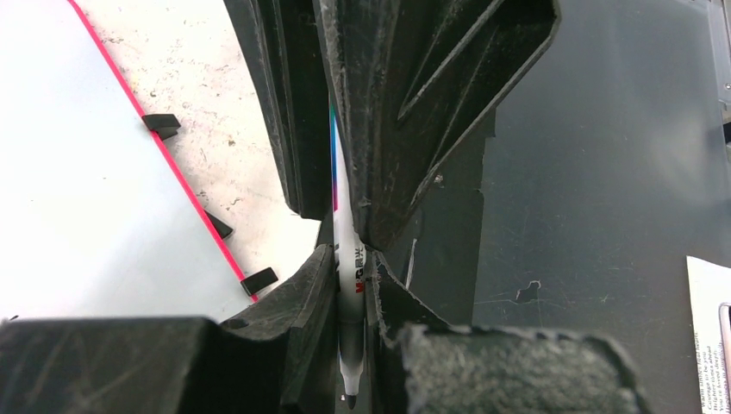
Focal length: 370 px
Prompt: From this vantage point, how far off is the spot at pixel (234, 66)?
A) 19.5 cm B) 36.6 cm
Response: B)

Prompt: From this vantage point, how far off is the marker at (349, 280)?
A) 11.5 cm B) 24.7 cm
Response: A)

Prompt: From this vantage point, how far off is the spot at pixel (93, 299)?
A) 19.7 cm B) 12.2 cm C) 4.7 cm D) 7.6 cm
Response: A)

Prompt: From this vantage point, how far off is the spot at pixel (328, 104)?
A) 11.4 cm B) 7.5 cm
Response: A)

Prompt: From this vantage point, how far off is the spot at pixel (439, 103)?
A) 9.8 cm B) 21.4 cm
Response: A)

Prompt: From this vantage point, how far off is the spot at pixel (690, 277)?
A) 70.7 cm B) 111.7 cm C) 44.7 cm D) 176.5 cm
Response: C)

